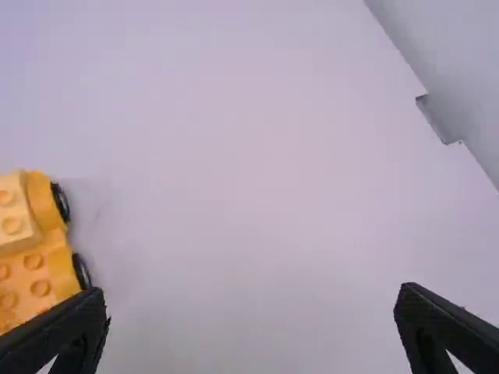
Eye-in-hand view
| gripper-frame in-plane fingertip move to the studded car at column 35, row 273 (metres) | left by 0.12 and down by 0.04 |
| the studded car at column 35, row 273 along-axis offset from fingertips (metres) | 0.06 |
